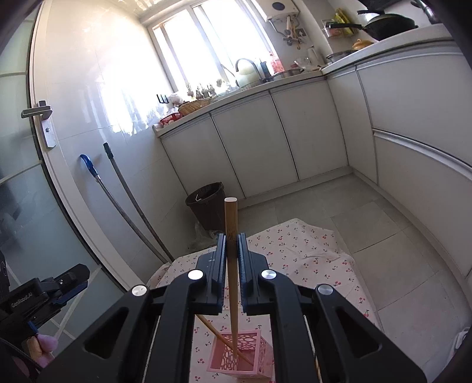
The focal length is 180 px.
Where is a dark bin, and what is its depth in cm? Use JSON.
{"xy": [205, 201], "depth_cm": 100.7}
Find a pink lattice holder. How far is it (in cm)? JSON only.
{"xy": [251, 343], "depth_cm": 21.0}
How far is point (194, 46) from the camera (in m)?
1.388
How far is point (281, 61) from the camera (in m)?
1.278
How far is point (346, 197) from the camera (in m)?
0.957
